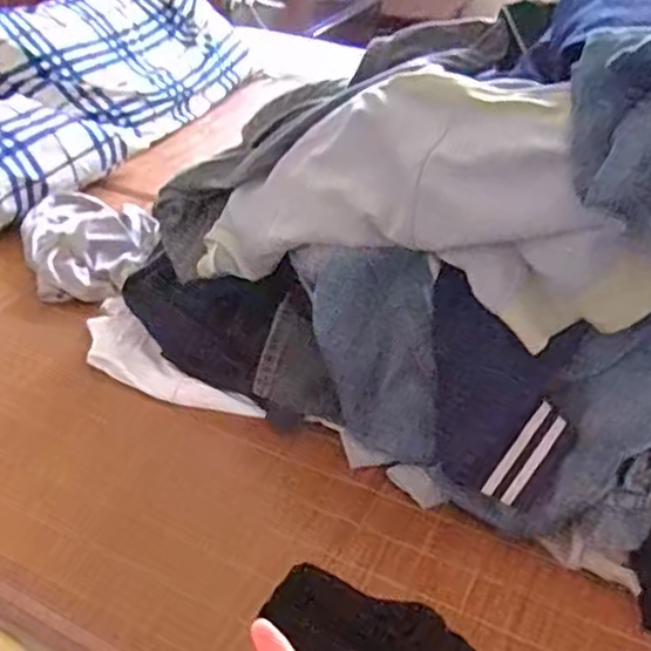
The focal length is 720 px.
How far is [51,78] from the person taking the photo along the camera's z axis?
4.421ft

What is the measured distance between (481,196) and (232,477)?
36.0cm

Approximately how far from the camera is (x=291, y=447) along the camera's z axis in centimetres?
79.6

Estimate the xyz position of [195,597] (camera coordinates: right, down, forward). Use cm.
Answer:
(-11.5, 24.1, 60.7)

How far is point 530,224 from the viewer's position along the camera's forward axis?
25.41 inches

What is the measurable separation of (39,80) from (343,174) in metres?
0.847

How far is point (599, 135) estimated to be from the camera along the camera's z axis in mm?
625

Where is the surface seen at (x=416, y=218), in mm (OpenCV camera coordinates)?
(79, -92, 679)

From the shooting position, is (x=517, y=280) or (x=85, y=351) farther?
(x=85, y=351)

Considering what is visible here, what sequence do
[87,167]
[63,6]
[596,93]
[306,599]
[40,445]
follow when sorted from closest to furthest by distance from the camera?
[306,599]
[596,93]
[40,445]
[87,167]
[63,6]

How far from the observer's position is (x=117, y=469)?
0.710 metres

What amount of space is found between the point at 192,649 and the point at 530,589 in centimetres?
30.9

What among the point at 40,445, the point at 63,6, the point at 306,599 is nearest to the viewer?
the point at 306,599

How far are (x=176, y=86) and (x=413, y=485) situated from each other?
107.6 centimetres

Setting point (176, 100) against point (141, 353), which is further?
point (176, 100)

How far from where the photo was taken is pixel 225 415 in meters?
0.825

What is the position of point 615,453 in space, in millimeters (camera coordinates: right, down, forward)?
(254, 117, 667)

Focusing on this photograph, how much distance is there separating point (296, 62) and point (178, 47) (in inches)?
13.33

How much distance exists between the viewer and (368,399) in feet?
2.490

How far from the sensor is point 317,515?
708 millimetres

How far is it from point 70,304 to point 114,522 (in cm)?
42.1

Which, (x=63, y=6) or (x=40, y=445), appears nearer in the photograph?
(x=40, y=445)

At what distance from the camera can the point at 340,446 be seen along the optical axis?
785mm
